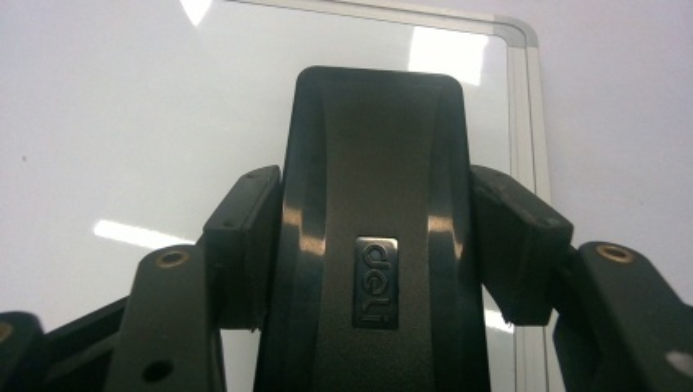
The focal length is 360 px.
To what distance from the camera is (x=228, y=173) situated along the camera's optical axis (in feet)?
0.562

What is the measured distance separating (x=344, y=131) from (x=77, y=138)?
0.539 ft

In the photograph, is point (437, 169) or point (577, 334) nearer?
point (577, 334)

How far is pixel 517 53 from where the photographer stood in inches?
8.13

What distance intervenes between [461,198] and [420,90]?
0.100 ft

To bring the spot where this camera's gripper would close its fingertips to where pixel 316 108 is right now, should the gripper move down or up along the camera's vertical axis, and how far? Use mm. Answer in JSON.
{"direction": "up", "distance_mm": 29}

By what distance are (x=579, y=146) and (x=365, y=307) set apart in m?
0.176

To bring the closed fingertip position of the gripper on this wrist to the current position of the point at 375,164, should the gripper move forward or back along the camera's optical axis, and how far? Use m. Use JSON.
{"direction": "back", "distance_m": 0.027}

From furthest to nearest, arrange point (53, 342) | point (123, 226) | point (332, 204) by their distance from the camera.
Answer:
point (123, 226) > point (332, 204) > point (53, 342)

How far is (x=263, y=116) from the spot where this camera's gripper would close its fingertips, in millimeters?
104

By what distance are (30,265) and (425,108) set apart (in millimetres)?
172

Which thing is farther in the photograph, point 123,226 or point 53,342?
point 123,226

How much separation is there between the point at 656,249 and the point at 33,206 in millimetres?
287

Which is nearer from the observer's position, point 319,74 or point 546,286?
point 546,286

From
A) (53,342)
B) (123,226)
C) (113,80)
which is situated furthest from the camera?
(113,80)

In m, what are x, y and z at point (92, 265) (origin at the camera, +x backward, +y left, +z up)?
(-0.149, 0.107, -0.030)

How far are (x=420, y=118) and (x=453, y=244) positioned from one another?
0.106ft

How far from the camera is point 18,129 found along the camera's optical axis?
0.182 meters

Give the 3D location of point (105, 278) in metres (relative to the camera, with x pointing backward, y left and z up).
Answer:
(-0.147, 0.100, -0.035)

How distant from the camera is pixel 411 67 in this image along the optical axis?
205 mm

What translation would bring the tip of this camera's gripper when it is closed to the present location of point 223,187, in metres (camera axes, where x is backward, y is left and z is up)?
(-0.055, 0.067, 0.011)

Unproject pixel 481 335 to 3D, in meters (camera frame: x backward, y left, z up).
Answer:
(-0.071, -0.027, -0.028)

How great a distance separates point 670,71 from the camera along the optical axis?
21.8 centimetres

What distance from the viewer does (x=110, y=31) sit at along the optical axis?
0.712 ft

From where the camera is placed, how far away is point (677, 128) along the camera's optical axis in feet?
0.645

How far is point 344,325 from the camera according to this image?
72 millimetres

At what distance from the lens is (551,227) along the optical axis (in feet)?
0.217
